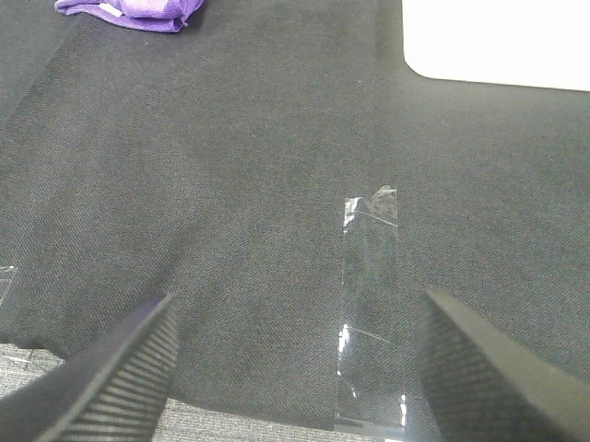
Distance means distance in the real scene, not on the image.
The Euclidean distance from the point at (x=257, y=147) to the point at (x=472, y=267) measures 21 cm.
The straight-line distance between the point at (x=240, y=425) and the point at (x=385, y=240) is 17 cm.
The estimated depth of the point at (x=257, y=147) from the camera is 42 cm.
From the lens, the point at (x=558, y=408) is about 7 cm away.
